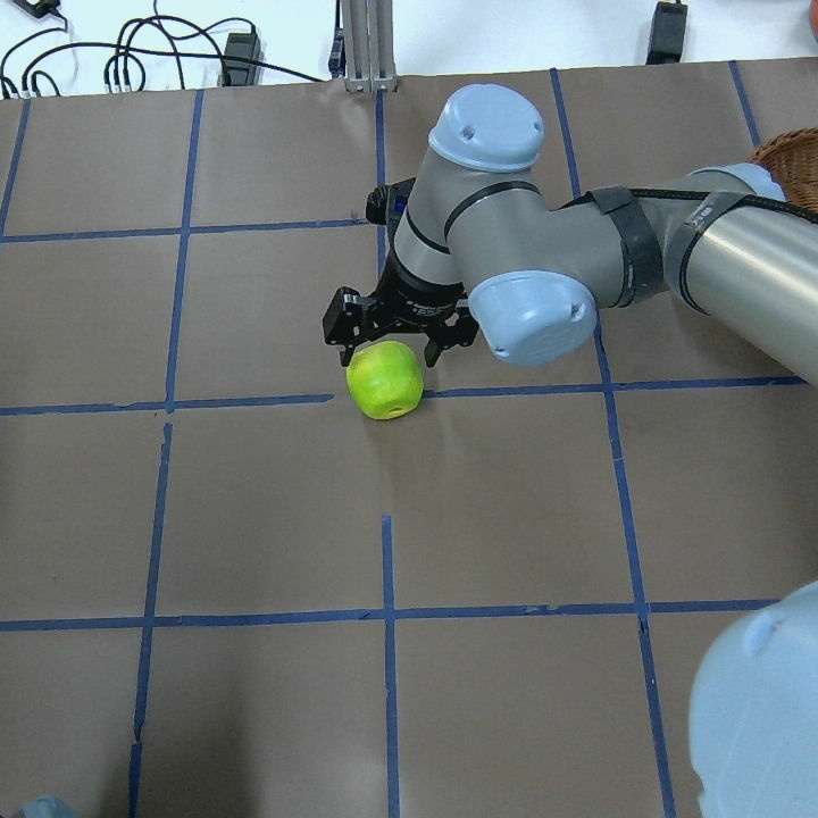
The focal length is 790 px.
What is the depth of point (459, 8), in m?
1.23
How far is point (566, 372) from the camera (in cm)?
88.4
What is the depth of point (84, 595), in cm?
80.8
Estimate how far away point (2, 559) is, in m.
0.83
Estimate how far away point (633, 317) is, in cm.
90.8
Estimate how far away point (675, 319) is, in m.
0.91
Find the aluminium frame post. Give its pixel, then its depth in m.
(367, 25), 0.973 m
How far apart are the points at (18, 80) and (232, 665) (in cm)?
92.5
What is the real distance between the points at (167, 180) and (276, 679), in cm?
64.4
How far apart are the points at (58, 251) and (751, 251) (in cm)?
81.4
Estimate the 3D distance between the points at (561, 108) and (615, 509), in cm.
54.3
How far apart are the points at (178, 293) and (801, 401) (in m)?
0.71
